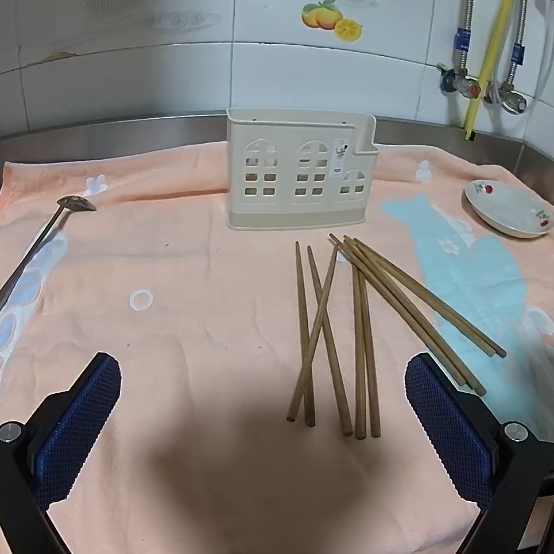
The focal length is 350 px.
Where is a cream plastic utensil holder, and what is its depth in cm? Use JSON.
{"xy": [299, 169], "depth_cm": 40.8}
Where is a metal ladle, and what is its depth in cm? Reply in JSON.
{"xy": [73, 202], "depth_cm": 42.0}
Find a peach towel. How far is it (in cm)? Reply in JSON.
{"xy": [203, 503], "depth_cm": 19.0}
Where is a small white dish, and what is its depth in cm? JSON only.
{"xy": [512, 210], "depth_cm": 53.5}
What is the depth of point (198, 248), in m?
0.41
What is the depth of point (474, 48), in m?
0.48
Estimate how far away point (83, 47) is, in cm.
39.5
